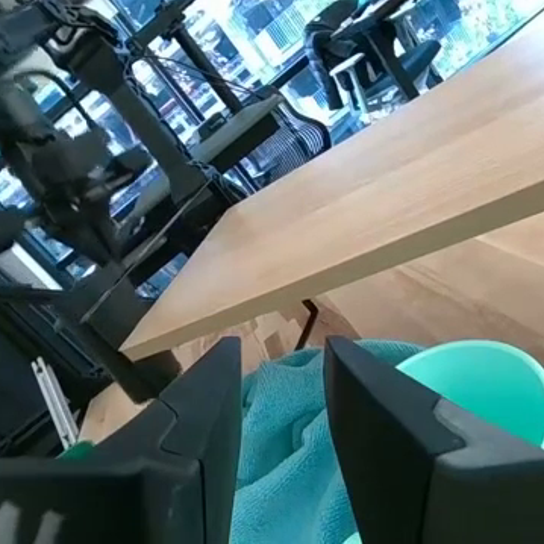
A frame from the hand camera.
Please report the distance between the lens and the mug at [475, 384]. (Unit: inches) Leave out the unit. -> 8.8
From the end effector's own viewpoint, up or down to point at the mug at [475, 384]? -> down
The mug at [475, 384] sideways from the fingers: how far? (Unit: inches) Leave out the unit. Use signs: + is left. -> -3.8
